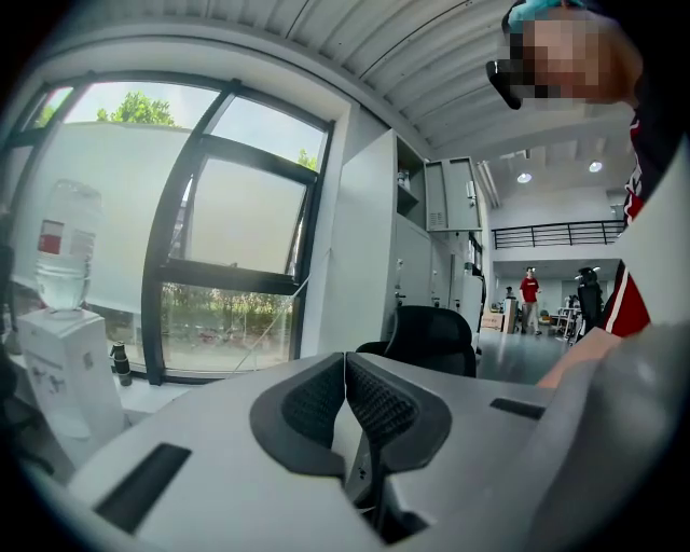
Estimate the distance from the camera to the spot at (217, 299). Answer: 34 inches
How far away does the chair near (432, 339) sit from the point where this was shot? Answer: 20 inches
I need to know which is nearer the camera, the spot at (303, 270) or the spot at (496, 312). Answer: the spot at (303, 270)
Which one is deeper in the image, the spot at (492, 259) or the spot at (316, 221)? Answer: the spot at (492, 259)
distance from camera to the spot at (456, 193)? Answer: 27 inches
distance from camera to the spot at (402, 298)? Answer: 23 inches
